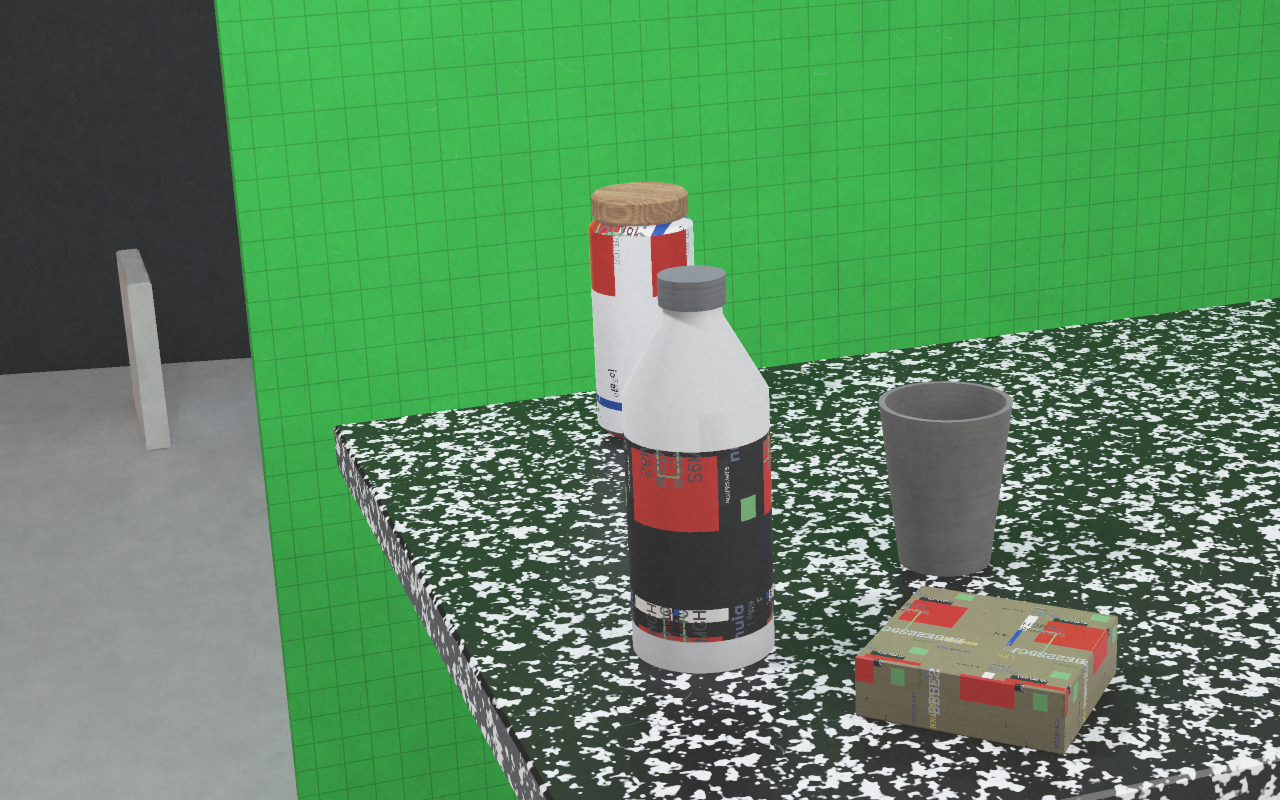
> Figure out the depth difference between point (1263, 63) and the closer cup seen at (945, 472)
816 millimeters
> Figure out the depth difference between point (940, 174) and the closer box seen at (988, 668)
888 millimeters
> Figure out the depth difference between point (637, 200) and the closer point (701, 647)
263 millimeters
> Figure out the depth difference between point (28, 722) and the closer point (632, 174)
725 millimeters
> how far the bottle seen at (698, 486) from the cup seen at (945, 472)
155 millimeters
> What's the camera's distance to the bottle seen at (698, 486)?
863 millimeters
